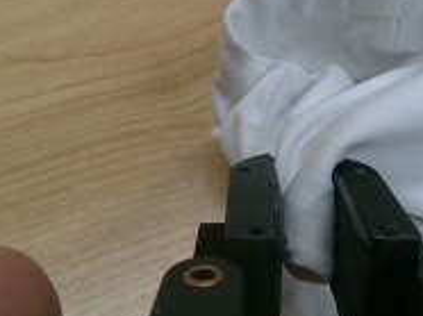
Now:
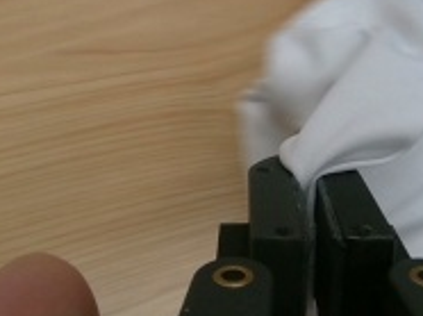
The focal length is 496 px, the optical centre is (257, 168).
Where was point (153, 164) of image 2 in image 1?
[120, 201]
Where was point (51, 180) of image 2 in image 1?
out of view
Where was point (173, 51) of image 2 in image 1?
[126, 52]
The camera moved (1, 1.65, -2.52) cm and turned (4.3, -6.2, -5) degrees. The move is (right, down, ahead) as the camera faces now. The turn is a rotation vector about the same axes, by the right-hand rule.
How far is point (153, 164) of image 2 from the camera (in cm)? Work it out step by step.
In image 1: (120, 201)
Lens distortion: small
With the camera's turn undone = (120, 201) rotated by (-4.3, 6.2, 5) degrees = (172, 228)
Disparity in y = 228 - 164 = 64 px
Pixels from centre = 228 - 168 = 60 px
Depth = (focal length × move down - pixels from centre × move ahead) / disparity = (496 × 1.65 - 60 × (-2.52)) / 64 = (818.4 - (-151.2)) / 64 = 969.6 / 64 = 15.2 cm
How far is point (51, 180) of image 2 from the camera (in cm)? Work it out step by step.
In image 1: out of view, so can't triangulate
Estimated depth ≈ 14.7 cm
